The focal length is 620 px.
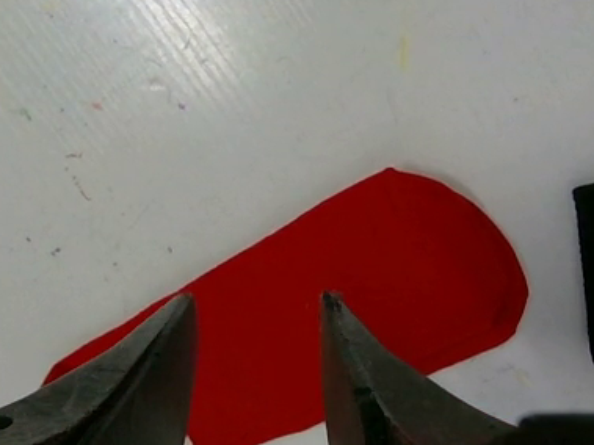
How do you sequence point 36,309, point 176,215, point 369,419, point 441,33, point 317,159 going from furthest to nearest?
1. point 36,309
2. point 176,215
3. point 317,159
4. point 441,33
5. point 369,419

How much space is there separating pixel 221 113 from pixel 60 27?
8.3 cm

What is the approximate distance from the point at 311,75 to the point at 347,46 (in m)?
0.018

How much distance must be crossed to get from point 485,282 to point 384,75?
0.092 m

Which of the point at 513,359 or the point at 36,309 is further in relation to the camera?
the point at 36,309

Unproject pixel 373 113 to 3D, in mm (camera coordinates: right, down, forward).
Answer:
(30, -43, 247)

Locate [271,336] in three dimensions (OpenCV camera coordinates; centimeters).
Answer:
(-1.2, 5.2, 28.3)

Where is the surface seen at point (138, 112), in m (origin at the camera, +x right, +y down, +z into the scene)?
(-0.070, -0.049, 0.272)

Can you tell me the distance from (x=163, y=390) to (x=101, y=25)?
20.3 cm

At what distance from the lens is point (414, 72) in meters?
0.239

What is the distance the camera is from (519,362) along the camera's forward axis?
0.262m

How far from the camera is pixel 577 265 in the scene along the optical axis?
0.804ft

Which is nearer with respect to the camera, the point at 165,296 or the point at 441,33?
the point at 441,33

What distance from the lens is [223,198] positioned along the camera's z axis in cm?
27.4

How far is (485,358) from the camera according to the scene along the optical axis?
0.266 meters

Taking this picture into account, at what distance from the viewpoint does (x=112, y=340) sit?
1.012ft

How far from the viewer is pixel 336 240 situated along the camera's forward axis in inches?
10.26

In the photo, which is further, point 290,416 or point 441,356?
point 290,416

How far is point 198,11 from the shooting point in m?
0.252

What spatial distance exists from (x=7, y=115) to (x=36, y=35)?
4.2 cm

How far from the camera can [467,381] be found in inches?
10.67

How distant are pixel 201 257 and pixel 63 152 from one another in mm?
82

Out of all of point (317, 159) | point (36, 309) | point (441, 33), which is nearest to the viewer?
point (441, 33)
